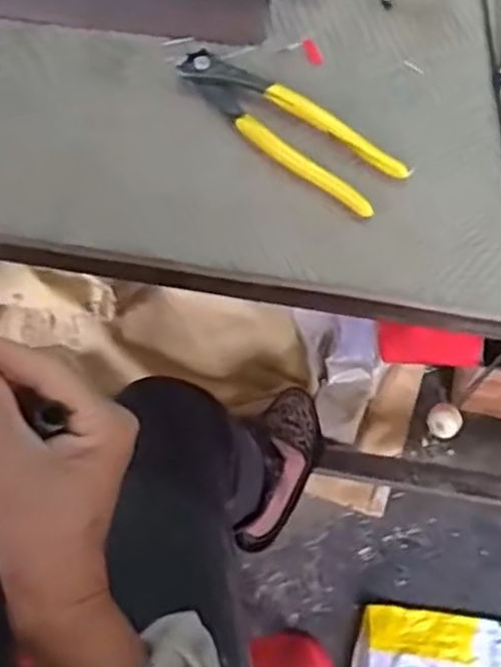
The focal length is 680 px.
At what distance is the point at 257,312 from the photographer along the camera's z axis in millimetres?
1131

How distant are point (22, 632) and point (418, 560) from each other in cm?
89.6

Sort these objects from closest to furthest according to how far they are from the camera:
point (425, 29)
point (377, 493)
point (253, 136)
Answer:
1. point (253, 136)
2. point (425, 29)
3. point (377, 493)

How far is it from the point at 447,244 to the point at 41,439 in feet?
0.798

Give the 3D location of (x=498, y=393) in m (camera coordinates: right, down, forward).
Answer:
(0.388, 0.091, 1.031)

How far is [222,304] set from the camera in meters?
1.137

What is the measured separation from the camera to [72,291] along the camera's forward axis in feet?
3.578

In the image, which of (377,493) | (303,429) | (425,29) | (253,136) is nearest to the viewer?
(253,136)

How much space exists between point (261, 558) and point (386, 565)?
195mm

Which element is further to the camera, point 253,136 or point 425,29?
point 425,29

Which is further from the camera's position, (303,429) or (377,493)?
(377,493)

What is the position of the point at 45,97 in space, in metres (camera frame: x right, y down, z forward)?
(-0.134, -0.160, 0.466)

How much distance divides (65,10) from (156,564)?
0.391 meters

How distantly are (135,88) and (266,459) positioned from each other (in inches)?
16.76

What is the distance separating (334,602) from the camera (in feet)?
3.544

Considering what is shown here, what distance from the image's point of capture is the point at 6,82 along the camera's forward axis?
18.63 inches

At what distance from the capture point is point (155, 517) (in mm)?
506

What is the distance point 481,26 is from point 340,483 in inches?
31.54

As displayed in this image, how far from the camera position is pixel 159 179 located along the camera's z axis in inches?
16.60

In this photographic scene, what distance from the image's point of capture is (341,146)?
42.5cm

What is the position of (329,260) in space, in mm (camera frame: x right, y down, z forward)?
(48, -44, 396)

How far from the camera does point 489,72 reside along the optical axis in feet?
1.445

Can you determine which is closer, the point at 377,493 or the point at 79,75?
the point at 79,75
